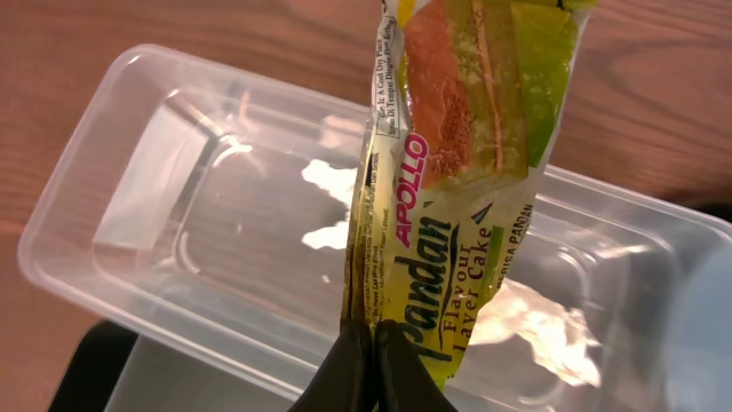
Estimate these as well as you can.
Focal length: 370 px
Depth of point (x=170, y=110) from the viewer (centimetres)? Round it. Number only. 24
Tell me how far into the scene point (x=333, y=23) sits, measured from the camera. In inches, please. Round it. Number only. 12
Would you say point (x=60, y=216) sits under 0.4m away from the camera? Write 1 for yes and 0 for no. 1
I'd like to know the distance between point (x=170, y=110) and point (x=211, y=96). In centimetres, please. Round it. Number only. 3
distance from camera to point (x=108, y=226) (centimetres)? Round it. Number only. 22
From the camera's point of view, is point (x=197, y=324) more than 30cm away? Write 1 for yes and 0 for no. 0
